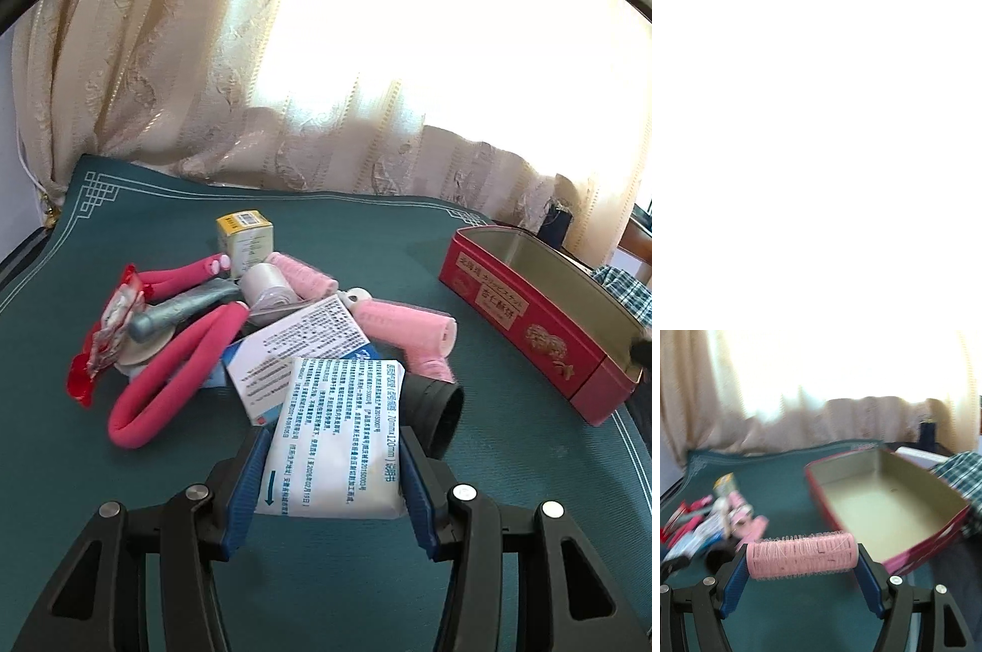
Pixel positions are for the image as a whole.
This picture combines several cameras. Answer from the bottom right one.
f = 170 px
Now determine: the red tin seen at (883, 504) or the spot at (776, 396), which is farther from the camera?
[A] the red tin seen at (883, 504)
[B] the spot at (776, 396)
B

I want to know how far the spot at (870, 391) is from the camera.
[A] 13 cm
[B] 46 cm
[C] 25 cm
B

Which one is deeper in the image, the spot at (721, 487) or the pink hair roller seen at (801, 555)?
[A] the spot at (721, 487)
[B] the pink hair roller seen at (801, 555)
A

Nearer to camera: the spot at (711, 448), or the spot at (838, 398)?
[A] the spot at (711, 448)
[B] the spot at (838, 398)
B

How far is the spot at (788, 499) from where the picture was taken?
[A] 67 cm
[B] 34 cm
B

